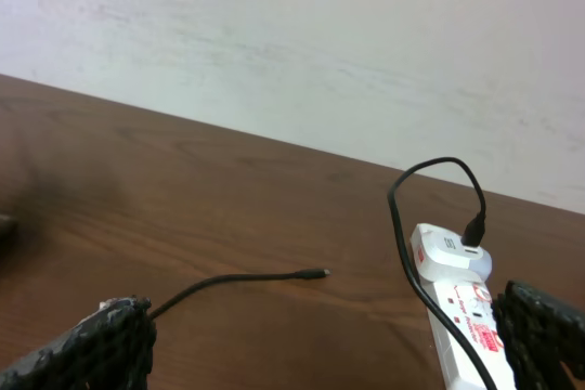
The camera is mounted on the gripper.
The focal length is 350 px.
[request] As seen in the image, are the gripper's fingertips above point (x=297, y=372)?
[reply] yes
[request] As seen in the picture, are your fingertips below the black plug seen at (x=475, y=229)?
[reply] yes
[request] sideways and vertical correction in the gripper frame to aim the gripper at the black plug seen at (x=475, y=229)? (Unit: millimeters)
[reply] right by 161 and down by 106
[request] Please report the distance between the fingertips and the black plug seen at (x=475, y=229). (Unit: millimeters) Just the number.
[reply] 302
